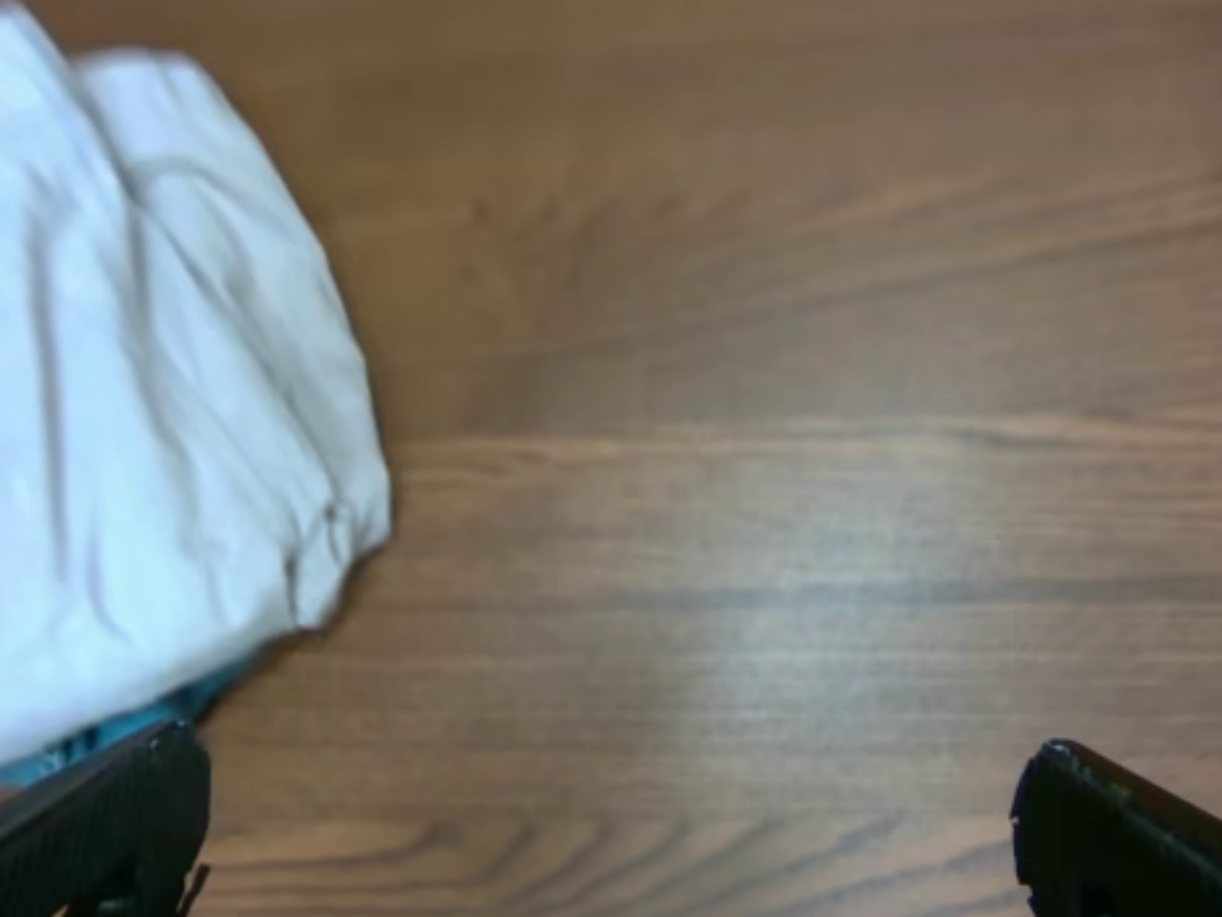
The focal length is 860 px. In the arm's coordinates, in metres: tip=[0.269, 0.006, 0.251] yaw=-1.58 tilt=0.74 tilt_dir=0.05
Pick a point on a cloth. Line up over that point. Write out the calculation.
Cloth: pixel (80, 478)
Going straight down, the gripper lands at: (652, 731)
Error right in the image ≈ -0.196 m
Error up in the image ≈ 0.083 m
Image right, in the arm's axes = (cos(yaw), sin(yaw)) = (cos(-1.58), sin(-1.58)) = (-0.009, -1.000)
Image up, in the arm's axes = (-sin(yaw), cos(yaw)) = (1.000, -0.009)
Move = error right · image right + error up · image up = -0.196 · (-0.009, -1.000) + 0.083 · (1.000, -0.009) = (0.085, 0.195) m
New position = tip + move = (0.269, 0.006) + (0.085, 0.195) = (0.354, 0.201) m
Length of the move = √(0.085² + 0.195²) = 0.213 m
Lined up to begin with (within 0.02 m)? 0.213 ≥ 0.02, so no
